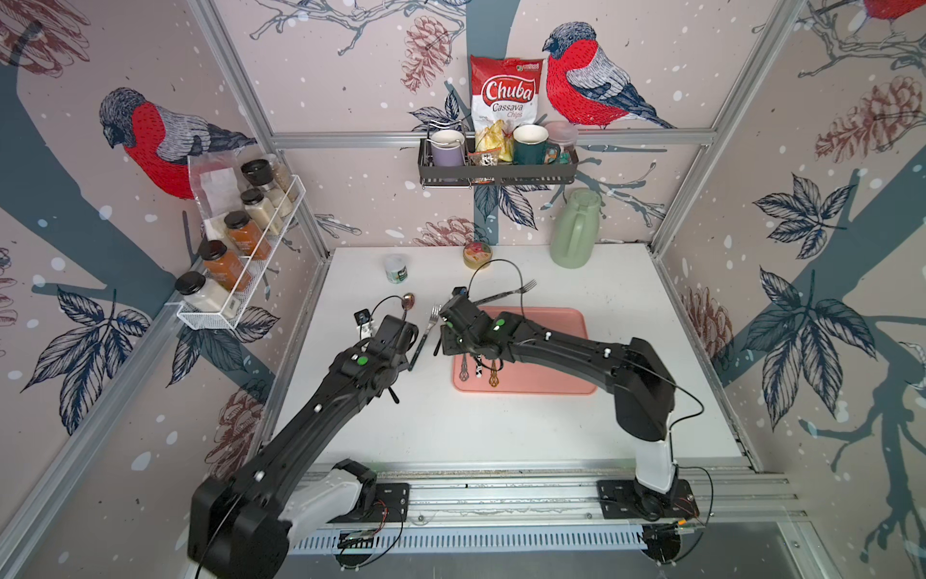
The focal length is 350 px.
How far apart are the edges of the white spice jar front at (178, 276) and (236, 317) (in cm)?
11.5
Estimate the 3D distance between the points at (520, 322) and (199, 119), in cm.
78.0
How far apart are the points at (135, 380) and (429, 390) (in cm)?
56.1
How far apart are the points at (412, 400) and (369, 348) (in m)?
0.34
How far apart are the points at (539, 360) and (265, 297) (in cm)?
77.7
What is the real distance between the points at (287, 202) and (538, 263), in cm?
77.7
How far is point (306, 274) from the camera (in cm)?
119.1
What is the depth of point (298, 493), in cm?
53.5
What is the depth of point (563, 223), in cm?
108.1
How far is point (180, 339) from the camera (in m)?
0.68
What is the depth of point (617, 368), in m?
0.50
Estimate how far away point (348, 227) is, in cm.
120.8
